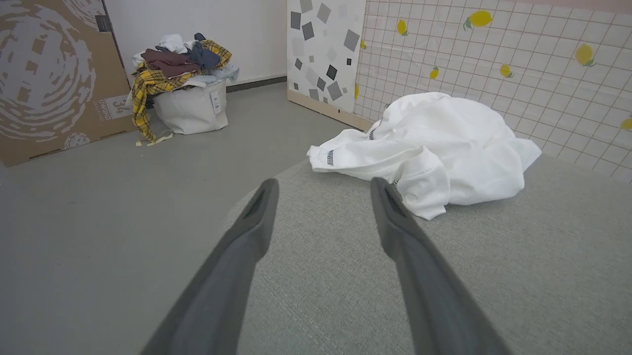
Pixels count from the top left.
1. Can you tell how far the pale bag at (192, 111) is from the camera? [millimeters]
~1201 mm
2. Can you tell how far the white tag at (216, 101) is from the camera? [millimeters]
~1238 mm
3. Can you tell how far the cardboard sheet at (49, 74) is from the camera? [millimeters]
~976 mm
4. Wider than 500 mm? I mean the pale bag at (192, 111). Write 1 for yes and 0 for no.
0
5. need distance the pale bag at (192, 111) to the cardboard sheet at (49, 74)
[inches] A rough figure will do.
~23 in
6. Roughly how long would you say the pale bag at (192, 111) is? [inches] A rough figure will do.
~14 in
